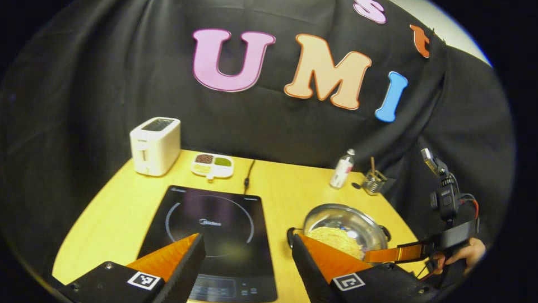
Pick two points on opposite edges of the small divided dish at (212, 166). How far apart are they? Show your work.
True span ≈ 16.2 cm
Opposite edges: (191, 165), (234, 168)
Span in pixels = sqrt((234 - 191)^2 + (168 - 165)^2) = 43 px
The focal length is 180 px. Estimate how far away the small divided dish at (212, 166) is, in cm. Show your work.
Depth = focal length * true span / span in pixels = 180 * 16.2 / 43 = 67.8 cm
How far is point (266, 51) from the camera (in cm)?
54.8
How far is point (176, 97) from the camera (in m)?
0.65
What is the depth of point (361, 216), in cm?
42.1
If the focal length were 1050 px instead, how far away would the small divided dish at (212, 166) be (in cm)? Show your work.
Depth = focal length * true span / span in pixels = 1050 * 16.2 / 43 = 395.6 cm
